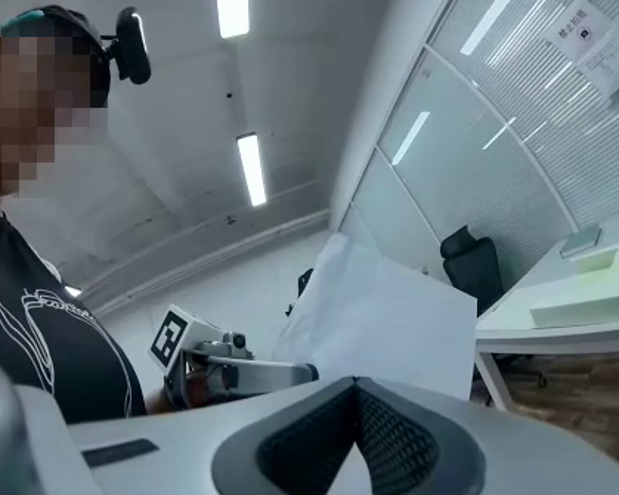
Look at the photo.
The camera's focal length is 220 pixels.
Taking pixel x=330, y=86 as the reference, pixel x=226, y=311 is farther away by 1.5 meters.
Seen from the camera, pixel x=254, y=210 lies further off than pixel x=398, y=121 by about 2.4 meters.
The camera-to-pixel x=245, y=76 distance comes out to 2.3 meters.
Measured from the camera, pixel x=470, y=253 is 1.3 meters away.
